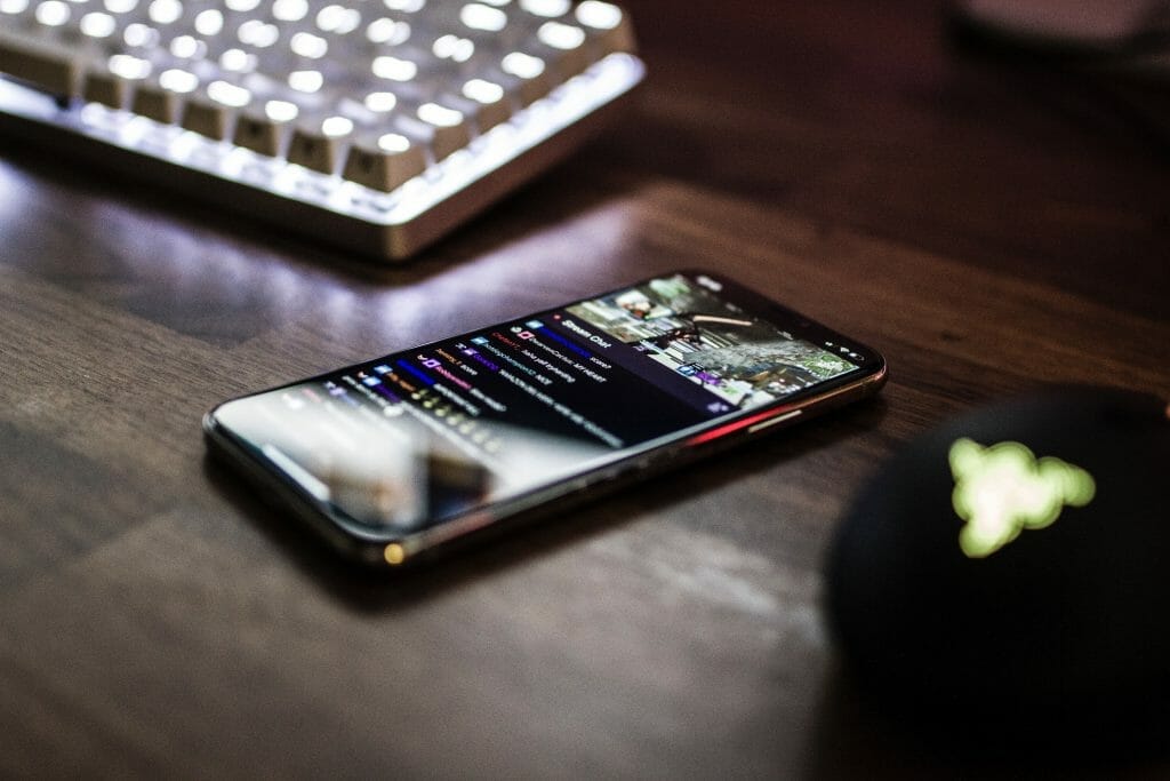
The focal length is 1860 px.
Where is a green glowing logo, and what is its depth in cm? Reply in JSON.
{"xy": [1010, 492], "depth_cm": 35.4}
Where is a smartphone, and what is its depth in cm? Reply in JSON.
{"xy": [536, 411], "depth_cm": 42.8}
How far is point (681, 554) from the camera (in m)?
0.40
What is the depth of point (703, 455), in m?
0.43
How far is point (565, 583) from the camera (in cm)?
38.9
